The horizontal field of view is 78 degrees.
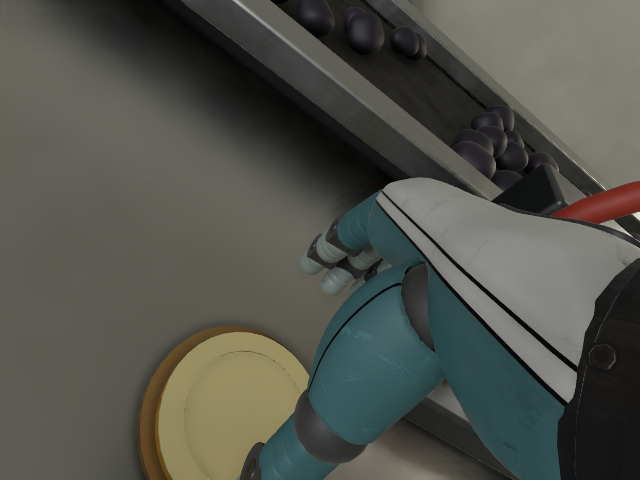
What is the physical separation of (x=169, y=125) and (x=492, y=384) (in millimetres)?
299

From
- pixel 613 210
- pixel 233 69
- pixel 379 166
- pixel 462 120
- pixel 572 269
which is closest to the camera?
pixel 572 269

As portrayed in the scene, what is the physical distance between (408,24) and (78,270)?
0.698 metres

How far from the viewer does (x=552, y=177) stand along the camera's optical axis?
0.305m

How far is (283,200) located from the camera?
0.327 meters

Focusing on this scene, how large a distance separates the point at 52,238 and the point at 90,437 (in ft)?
0.336

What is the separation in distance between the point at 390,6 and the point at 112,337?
0.710 metres

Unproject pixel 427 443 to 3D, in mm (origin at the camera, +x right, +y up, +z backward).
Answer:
(74, -141, -270)

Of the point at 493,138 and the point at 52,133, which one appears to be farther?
the point at 493,138

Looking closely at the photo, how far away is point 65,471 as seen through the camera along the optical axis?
0.158 m

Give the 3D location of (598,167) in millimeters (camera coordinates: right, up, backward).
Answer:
(1674, 436, -2354)

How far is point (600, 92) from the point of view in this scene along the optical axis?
2.095 m

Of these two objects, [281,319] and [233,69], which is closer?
[281,319]

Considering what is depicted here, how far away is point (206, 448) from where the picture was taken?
18.2cm

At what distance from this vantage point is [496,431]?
6.4 cm

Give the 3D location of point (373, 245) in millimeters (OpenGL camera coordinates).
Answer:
(17, -2, -126)

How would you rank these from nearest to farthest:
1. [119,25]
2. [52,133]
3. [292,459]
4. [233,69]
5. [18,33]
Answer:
[292,459] < [52,133] < [18,33] < [119,25] < [233,69]

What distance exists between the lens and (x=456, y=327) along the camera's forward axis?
0.230 feet

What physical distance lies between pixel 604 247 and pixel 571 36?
247.3 cm

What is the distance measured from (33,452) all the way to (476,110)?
2.498 feet

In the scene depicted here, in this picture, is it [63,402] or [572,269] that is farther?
[63,402]

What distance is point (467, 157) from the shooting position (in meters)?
0.439

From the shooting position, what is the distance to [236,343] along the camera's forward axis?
0.719 feet
